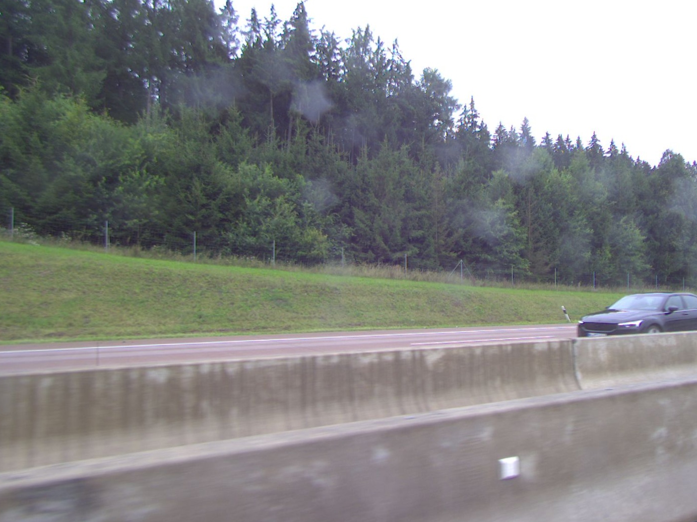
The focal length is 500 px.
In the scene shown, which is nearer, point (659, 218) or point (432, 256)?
point (432, 256)

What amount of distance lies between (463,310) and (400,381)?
87.9ft

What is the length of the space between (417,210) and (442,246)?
513 cm

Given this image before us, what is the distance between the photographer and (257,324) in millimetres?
23899

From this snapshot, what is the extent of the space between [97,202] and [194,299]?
579 inches

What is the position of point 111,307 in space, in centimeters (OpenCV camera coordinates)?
(-1046, 200, 2287)

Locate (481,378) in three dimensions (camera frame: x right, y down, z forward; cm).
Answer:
(145, 123, 526)

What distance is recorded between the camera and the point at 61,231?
30.7 m

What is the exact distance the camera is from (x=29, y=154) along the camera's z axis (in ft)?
105

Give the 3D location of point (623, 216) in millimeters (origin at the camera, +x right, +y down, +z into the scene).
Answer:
(30453, -4727, 52955)

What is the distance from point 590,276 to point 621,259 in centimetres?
444

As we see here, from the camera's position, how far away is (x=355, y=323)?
73.5 feet

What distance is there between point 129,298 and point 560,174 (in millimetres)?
43484

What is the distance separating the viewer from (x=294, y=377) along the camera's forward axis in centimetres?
434

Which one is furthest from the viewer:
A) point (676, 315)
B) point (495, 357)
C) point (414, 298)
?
point (414, 298)

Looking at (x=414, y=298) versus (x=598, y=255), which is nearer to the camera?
(x=414, y=298)

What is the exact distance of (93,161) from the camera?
34.2 meters

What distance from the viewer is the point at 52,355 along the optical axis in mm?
11776

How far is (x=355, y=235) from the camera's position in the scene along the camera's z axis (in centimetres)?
4020

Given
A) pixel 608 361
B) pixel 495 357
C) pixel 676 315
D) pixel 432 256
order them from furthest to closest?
pixel 432 256, pixel 676 315, pixel 608 361, pixel 495 357

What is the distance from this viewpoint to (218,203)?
1438 inches

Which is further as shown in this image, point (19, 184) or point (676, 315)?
point (19, 184)

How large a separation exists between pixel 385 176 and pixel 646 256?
1391 inches
